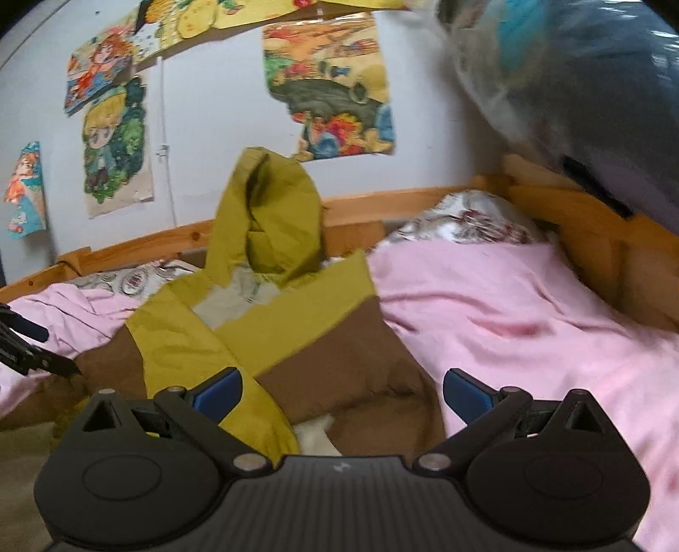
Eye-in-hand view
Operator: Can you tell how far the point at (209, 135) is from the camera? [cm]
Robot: 61.8
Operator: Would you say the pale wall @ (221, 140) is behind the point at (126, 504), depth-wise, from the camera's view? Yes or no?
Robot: Yes
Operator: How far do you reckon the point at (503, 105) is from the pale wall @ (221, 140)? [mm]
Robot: 583
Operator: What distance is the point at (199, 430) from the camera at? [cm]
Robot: 6.5
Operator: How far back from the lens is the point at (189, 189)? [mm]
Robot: 656
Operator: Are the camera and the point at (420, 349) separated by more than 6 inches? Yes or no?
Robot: Yes
